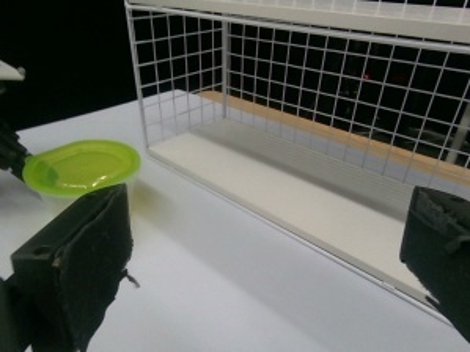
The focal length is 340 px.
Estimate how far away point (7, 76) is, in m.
0.33
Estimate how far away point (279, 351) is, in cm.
23.6
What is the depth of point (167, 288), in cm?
28.1
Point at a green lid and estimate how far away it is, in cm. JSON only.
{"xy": [87, 165], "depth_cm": 36.8}
